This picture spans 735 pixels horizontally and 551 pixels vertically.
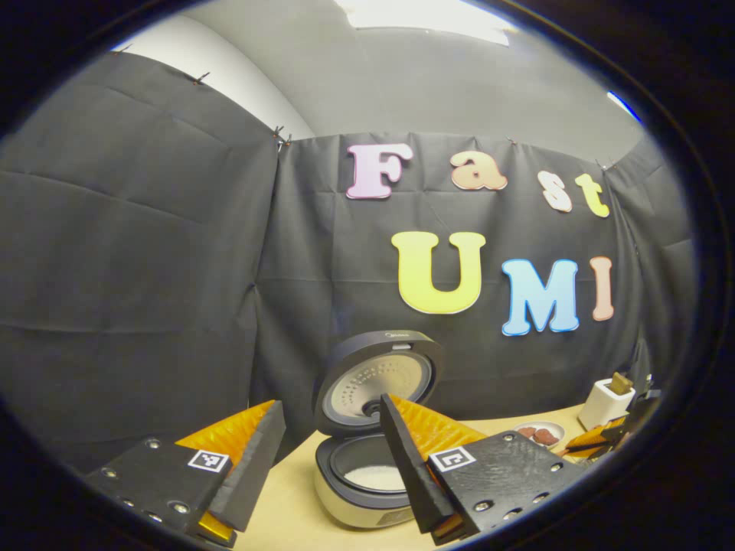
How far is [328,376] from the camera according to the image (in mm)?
337

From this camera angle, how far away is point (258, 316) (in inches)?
35.27

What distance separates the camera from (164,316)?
1.667 ft

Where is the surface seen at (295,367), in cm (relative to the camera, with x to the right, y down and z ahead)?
(-26.4, 40.3, 84.4)

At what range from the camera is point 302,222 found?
98.2cm

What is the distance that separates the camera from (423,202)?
3.051 feet

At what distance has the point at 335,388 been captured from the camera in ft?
1.22

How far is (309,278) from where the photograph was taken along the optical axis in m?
0.89

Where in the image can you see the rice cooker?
(369, 478)

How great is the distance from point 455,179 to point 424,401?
93.6cm

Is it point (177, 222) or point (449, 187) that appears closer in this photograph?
point (177, 222)

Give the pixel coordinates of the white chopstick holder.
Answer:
(606, 402)

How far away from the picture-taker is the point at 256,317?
890 mm

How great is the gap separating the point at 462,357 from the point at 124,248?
109.4cm

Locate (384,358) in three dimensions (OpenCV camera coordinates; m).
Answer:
(0.033, 0.160, 0.394)

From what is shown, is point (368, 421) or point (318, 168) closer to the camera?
point (368, 421)

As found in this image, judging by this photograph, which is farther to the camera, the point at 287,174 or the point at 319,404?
the point at 287,174

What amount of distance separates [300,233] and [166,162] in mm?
617

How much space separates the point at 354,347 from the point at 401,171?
93.0 centimetres
